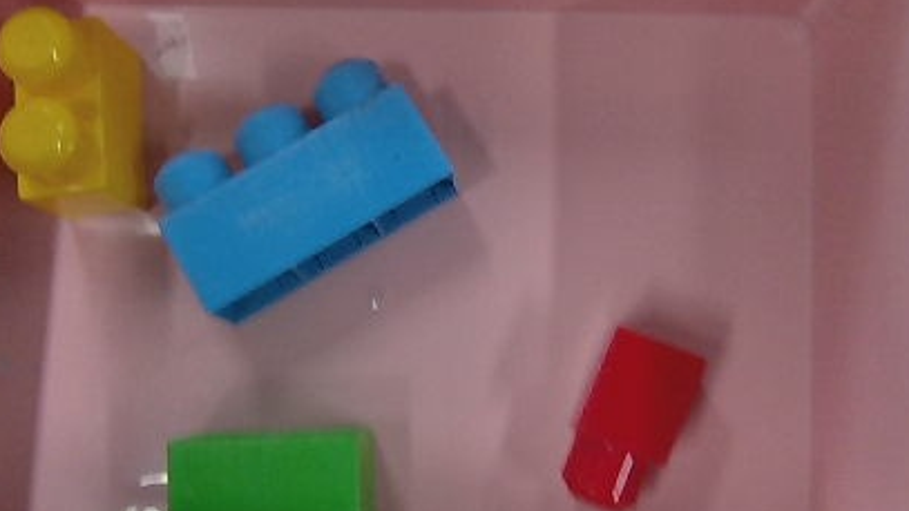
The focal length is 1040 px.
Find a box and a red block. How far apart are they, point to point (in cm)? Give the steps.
Box: pixel (675, 50), depth ≈ 39.1 cm
Red block: pixel (642, 400), depth ≈ 37.0 cm
Offset in the image plane ≈ 13.0 cm
Depth offset = 39.1 - 37.0 = 2.1 cm
Total distance = √(offset in the image plane² + depth offset²) = √(13.0² + 2.1²) = 13.2 cm
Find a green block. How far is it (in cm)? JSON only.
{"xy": [253, 496], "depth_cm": 35.5}
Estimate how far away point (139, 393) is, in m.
0.395
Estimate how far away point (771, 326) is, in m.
0.381
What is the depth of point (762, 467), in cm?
37.8
